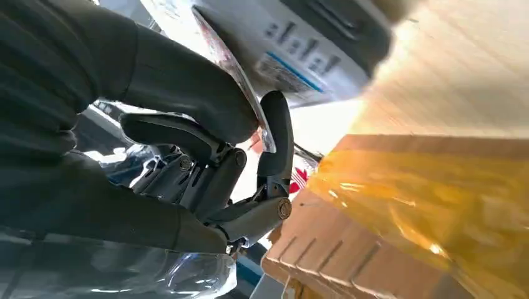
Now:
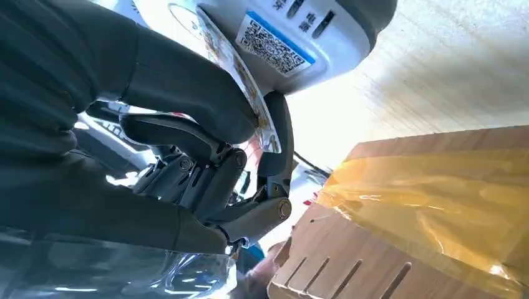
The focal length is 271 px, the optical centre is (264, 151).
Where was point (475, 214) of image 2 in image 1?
[430, 208]
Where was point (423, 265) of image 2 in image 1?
[389, 246]
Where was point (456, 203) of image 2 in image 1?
[418, 198]
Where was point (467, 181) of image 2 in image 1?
[428, 180]
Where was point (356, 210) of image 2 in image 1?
[340, 198]
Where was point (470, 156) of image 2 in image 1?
[433, 158]
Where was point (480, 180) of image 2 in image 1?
[437, 181]
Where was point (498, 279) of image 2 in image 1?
[438, 258]
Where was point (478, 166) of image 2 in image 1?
[437, 168]
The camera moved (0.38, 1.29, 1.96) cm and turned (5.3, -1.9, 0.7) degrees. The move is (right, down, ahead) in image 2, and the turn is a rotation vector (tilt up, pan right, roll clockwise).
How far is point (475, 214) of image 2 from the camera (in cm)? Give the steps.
Same point in image 1: (430, 208)
Lens distortion: small
Corrected for the turn = (430, 208) rotated by (-5.3, 1.9, -0.7) degrees = (448, 234)
Shift in x = 448 - 475 = -27 px
Pixels from centre = 448 - 264 = 184 px
Depth = (focal length * move right - pixels from centre * move ahead) / shift = (271 * 0.38 - 184 * 1.96) / (-27) = (102.98 - 360.64) / (-27) = -257.66 / (-27) = 9.5 cm
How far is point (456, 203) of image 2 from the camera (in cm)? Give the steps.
Same point in image 1: (418, 198)
Lens distortion: small
Corrected for the turn = (418, 198) rotated by (-5.3, 1.9, -0.7) degrees = (434, 224)
Shift in x = 434 - 456 = -22 px
Pixels from centre = 434 - 264 = 170 px
Depth = (focal length * move right - pixels from centre * move ahead) / shift = (271 * 0.38 - 170 * 1.96) / (-22) = (102.98 - 333.2) / (-22) = -230.22 / (-22) = 10.5 cm
